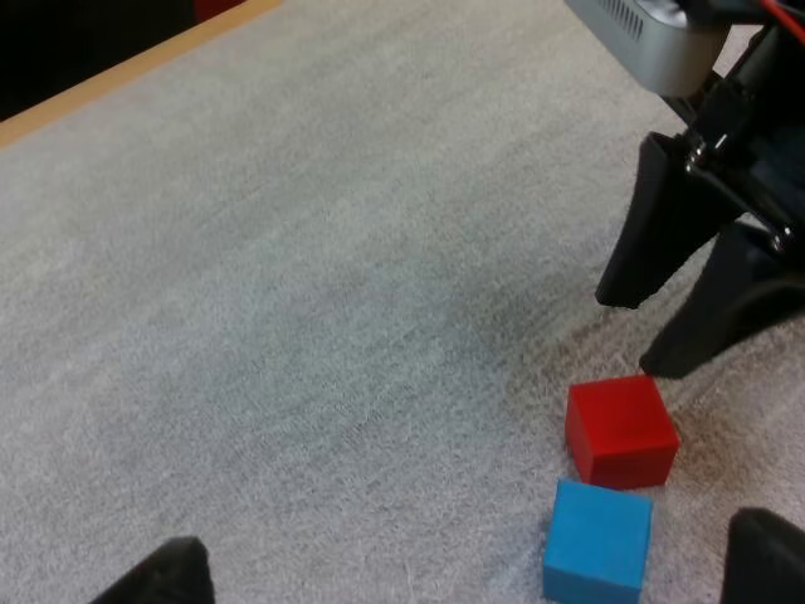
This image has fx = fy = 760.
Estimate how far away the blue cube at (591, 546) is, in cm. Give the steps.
Actual size ≈ 3.6 cm
Opposite edges: (549, 539), (645, 556)
Size in the image = √((645 − 549)² + (556 − 539)²) = 97 px
Distance from the camera = focal length × actual size / size in the image = 760 × 3.6 / 97 = 28.2 cm
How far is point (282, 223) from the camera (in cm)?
49.8
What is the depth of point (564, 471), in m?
0.370
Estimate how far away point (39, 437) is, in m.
0.390
